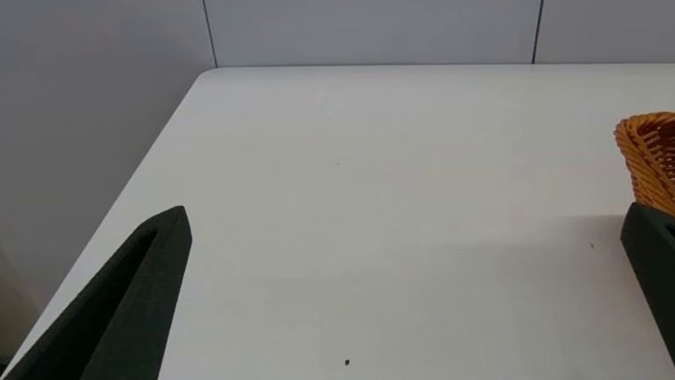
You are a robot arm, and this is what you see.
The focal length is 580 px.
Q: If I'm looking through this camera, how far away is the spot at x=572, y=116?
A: about 60.8 centimeters
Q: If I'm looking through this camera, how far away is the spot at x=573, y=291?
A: about 39.7 centimeters
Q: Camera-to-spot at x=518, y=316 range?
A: about 37.9 centimeters
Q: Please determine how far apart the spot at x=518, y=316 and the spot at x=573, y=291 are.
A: about 5.1 centimeters
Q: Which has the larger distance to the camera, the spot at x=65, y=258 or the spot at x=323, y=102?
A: the spot at x=65, y=258
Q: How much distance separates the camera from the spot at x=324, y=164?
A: about 55.2 centimeters
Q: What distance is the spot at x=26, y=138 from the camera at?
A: about 84.9 centimeters
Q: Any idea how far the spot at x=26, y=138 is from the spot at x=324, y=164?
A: about 52.1 centimeters
